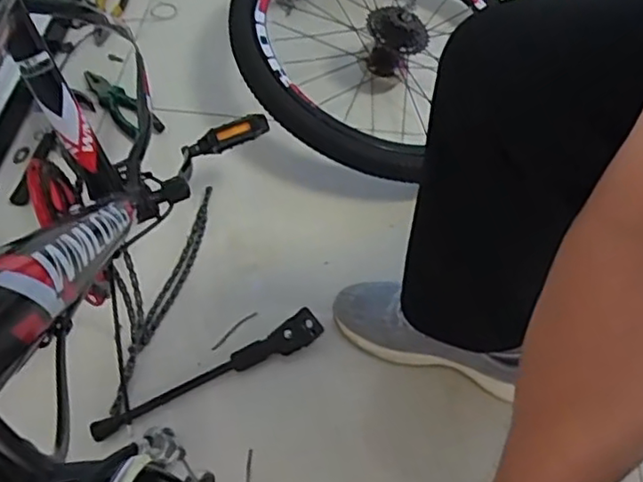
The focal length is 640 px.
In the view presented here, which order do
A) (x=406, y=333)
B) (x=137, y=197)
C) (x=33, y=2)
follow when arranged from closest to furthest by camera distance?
1. (x=33, y=2)
2. (x=137, y=197)
3. (x=406, y=333)

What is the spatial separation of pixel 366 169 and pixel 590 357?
61.7 cm

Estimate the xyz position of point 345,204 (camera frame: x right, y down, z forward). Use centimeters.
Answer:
(3.6, -5.6, 96.6)

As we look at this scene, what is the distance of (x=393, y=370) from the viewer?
0.862 meters

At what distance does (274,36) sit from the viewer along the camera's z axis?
3.194 feet

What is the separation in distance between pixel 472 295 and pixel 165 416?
395mm

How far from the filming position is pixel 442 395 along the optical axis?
84.9 cm

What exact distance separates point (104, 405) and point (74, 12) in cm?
45.5

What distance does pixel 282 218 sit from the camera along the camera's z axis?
0.960 metres

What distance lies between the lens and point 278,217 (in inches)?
37.82

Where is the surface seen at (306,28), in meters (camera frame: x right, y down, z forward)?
(-0.023, -0.330, 0.984)

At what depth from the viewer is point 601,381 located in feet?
1.121

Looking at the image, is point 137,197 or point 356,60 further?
point 356,60

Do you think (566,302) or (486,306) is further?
(486,306)

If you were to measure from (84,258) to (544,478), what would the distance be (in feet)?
1.018

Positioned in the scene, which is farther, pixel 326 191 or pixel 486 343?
pixel 326 191

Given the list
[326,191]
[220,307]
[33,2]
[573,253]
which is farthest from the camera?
[326,191]

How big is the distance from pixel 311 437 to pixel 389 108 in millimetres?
557

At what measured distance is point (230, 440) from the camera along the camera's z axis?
78.3 cm

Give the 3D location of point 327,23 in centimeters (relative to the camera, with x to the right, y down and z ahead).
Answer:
(1.0, -34.5, 100.7)

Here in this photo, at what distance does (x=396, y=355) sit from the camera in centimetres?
82.8

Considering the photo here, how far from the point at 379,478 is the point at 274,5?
0.743 meters

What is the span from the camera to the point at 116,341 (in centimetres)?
84.0
